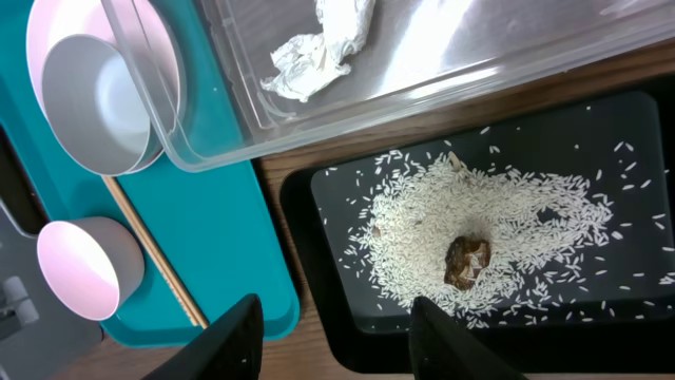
Robot, how far up or down in your own frame do you need to shift to line up with the black tray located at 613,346? Answer: down 137 mm
Should the jaws be shifted right to match up with the pink bowl located at 90,257? Answer: no
Does the black tray lie left or right of the jaws? Answer: right
Determine the axial distance between the fingertips and the pink bowl located at 90,257. Answer: about 256 mm
